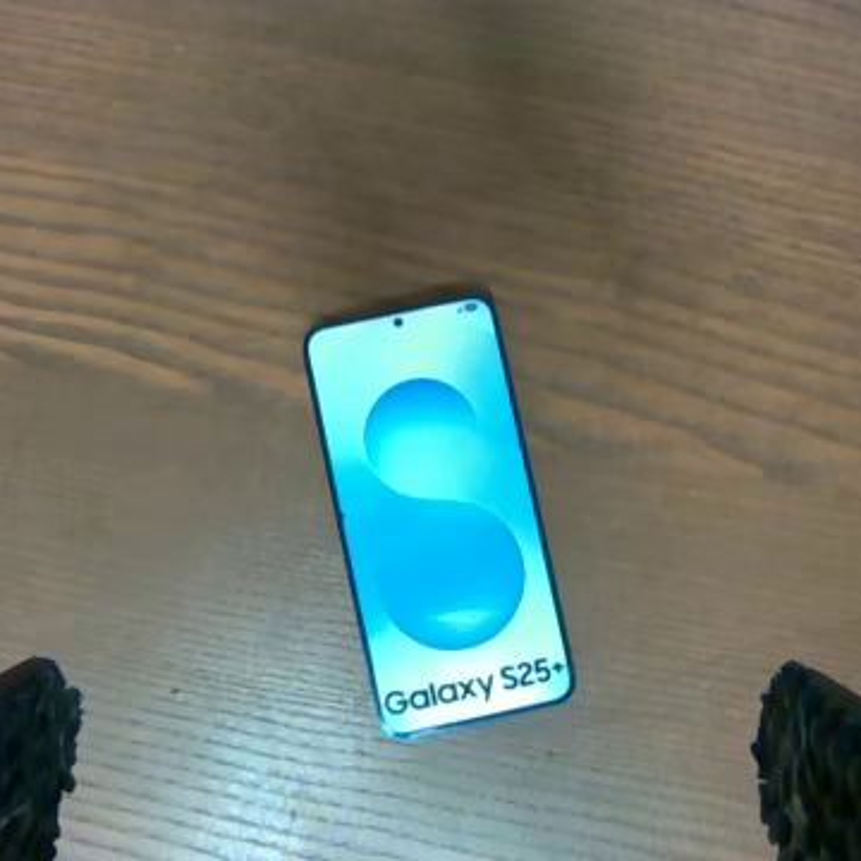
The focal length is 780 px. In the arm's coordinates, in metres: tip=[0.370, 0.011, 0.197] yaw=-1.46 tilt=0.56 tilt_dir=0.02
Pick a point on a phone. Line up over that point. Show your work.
Phone: pixel (436, 513)
Where the gripper would land: (388, 572)
Offset right in the picture: about 0.017 m
Offset up in the picture: about 0.023 m
Picture right, in the arm's axes = (cos(yaw), sin(yaw)) = (cos(-1.46), sin(-1.46)) = (0.111, -0.994)
Picture up, in the arm's axes = (-sin(yaw), cos(yaw)) = (0.994, 0.111)
Move = offset right * picture right + offset up * picture up = 0.017 * (0.111, -0.994) + 0.023 * (0.994, 0.111) = (0.025, -0.014) m
Target = tip + move = (0.370, 0.011) + (0.025, -0.014) = (0.395, -0.003) m
Length of the move = sqrt(0.025^2 + (-0.014)^2) = 0.029 m
Lined up before moving (within 0.02 m)? 0.029 >= 0.02, so no
